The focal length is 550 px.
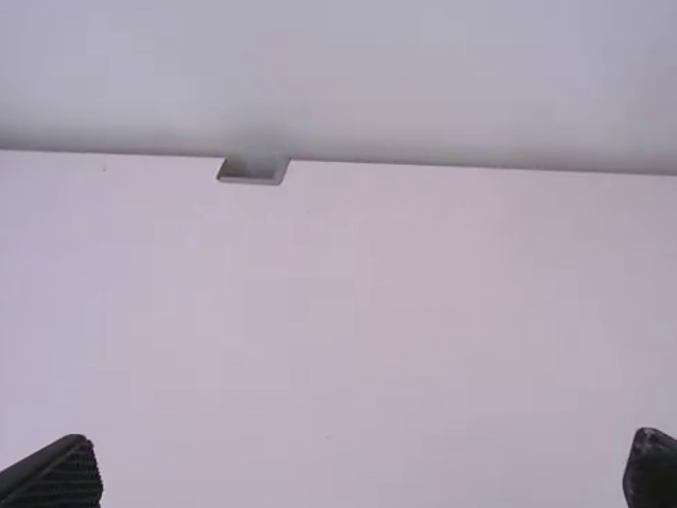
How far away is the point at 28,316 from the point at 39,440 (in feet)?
0.374

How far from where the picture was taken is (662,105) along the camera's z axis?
15.64 inches

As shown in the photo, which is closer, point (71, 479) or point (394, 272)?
point (71, 479)

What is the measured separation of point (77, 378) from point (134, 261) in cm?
10.6

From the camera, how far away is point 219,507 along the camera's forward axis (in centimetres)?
33.3

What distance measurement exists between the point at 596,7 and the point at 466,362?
24.8 cm

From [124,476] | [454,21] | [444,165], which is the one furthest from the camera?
[444,165]

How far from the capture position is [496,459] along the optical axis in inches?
12.58

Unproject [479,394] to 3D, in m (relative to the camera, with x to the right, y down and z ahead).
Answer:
(0.090, 0.089, 0.345)

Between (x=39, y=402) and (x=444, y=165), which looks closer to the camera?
(x=39, y=402)

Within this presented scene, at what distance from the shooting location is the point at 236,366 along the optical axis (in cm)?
38.9

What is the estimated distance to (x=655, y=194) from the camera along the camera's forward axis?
0.410m

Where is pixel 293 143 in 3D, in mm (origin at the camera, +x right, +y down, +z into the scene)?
(-42, -104, 519)

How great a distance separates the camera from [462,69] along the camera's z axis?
1.361 ft

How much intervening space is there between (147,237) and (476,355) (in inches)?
11.58

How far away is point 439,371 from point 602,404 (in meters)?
0.101

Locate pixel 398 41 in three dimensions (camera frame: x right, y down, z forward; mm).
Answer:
(45, -159, 408)

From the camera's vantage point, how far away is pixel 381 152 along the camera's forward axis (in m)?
0.502

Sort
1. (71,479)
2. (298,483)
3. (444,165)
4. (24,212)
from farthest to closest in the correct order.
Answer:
(24,212)
(444,165)
(298,483)
(71,479)

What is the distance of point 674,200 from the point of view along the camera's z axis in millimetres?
404

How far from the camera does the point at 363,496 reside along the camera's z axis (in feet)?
1.054

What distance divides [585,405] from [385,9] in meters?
0.299

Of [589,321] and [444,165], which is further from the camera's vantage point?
[444,165]
